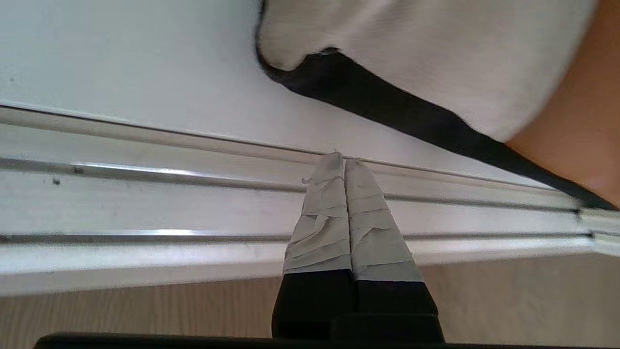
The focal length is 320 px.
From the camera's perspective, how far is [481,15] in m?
0.197

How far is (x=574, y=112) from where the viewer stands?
0.260 meters

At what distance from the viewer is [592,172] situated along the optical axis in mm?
308

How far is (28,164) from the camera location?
0.610ft

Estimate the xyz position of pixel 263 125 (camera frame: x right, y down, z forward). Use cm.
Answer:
(-3.8, -4.3, 25.8)

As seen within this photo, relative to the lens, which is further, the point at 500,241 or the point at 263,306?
the point at 500,241

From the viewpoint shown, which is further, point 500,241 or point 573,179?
point 500,241

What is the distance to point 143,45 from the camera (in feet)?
0.695

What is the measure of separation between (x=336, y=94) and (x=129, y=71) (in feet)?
0.452

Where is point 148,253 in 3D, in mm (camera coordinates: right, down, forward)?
(-112, 52, 219)

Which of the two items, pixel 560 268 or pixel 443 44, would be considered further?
pixel 560 268

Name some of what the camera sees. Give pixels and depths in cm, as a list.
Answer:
- silver floor track (145, 203): 21.7 cm

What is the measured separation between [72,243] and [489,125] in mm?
305

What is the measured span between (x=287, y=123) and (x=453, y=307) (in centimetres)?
41.1

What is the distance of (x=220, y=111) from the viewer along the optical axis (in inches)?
9.44

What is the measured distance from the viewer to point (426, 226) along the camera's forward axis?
0.359 meters

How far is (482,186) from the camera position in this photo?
0.424 m

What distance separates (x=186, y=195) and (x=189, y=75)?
8.6cm
